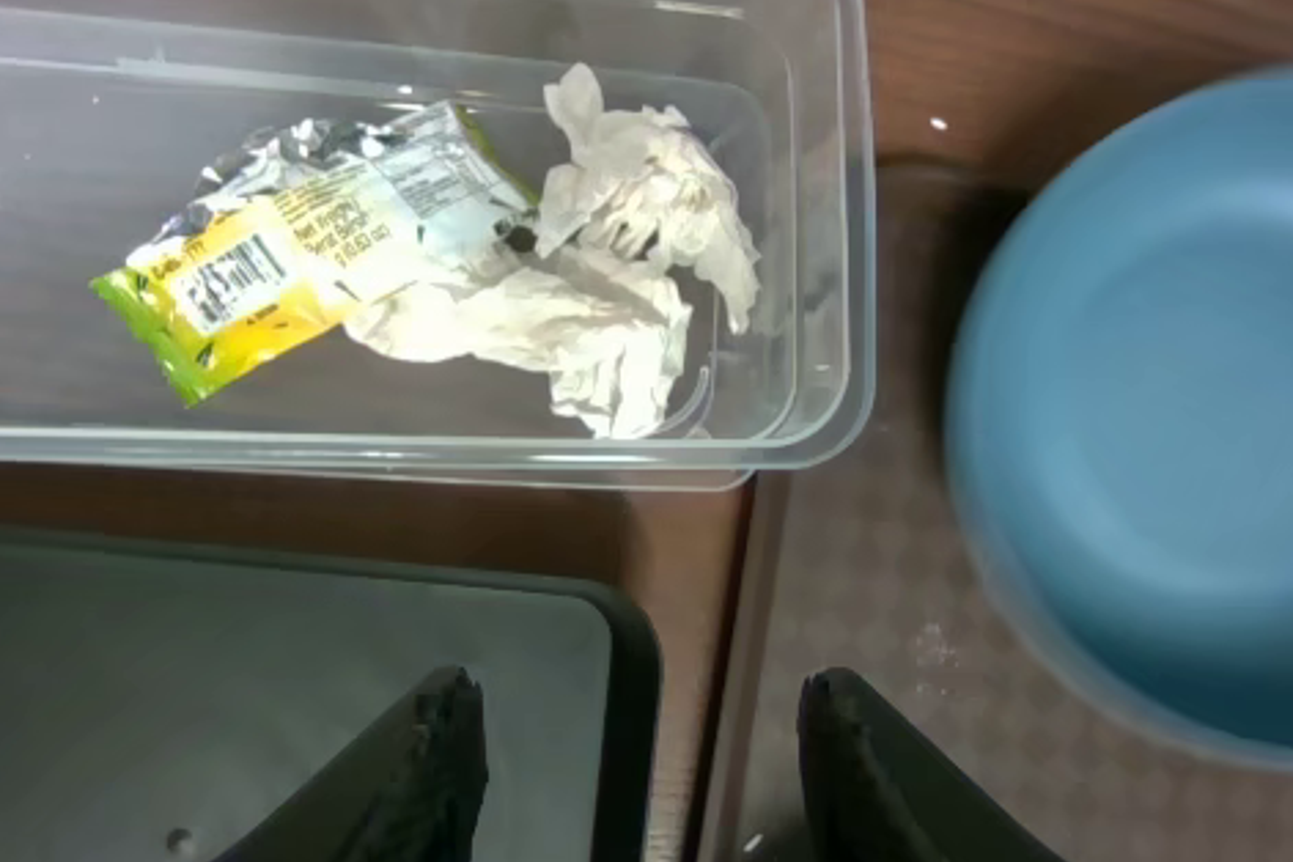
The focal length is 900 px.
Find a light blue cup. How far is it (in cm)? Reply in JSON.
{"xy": [1231, 374], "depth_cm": 31.8}
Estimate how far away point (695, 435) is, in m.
0.295
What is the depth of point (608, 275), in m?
0.268
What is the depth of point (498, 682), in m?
0.283
